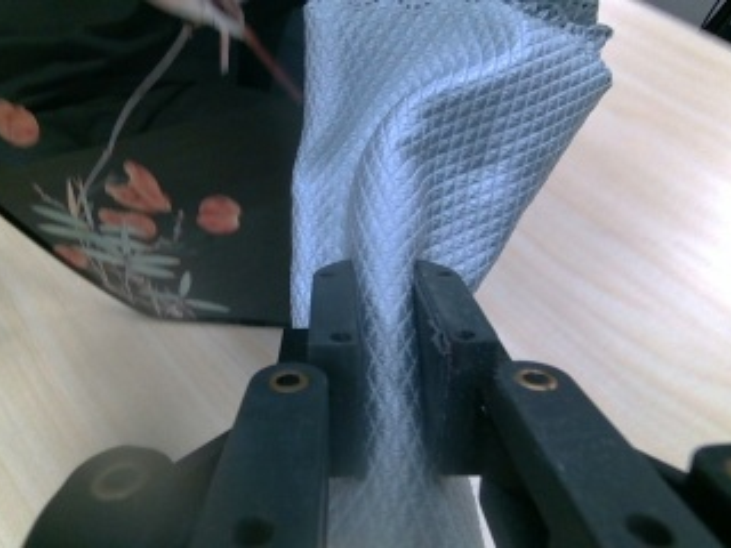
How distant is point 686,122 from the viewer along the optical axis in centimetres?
32.7

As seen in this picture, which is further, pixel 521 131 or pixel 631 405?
pixel 631 405

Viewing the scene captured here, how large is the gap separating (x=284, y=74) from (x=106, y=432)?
17.8 cm

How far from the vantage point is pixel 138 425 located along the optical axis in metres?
0.217

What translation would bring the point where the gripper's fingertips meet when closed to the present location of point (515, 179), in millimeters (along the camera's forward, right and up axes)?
(0, 31, 28)

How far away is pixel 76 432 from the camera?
8.41 inches

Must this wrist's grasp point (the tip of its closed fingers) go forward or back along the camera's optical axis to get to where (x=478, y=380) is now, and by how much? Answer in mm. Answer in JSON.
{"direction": "back", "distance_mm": 38}

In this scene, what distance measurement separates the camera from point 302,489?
0.050 m

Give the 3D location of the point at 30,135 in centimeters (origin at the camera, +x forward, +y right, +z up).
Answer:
(15.4, -10.8, 4.5)

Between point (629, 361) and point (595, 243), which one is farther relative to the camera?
point (595, 243)

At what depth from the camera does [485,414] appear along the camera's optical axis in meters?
0.074

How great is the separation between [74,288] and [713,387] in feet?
1.041

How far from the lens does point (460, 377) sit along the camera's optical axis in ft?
0.244

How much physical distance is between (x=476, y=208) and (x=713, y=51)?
36.4 cm

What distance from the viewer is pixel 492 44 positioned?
0.106 metres

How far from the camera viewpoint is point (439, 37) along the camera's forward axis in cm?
11.0

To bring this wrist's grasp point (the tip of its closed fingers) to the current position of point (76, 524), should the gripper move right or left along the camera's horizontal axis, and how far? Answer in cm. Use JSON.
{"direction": "left", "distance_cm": 3.2}

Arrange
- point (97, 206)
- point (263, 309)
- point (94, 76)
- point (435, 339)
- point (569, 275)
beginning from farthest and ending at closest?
point (569, 275), point (263, 309), point (97, 206), point (94, 76), point (435, 339)

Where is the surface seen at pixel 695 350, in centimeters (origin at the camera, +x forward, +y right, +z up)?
(25.2, 16.2, -3.8)

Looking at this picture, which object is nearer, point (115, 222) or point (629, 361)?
point (115, 222)

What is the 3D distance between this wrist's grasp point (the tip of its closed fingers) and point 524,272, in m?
0.173

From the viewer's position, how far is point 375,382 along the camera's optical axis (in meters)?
0.087

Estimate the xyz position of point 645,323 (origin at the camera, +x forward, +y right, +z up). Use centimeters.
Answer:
(25.7, 14.0, -2.5)

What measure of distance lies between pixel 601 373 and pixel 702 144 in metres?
0.177

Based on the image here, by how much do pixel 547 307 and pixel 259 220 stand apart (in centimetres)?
15.5

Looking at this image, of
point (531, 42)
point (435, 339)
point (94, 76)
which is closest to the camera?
point (435, 339)

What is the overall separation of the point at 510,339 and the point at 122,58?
202 mm
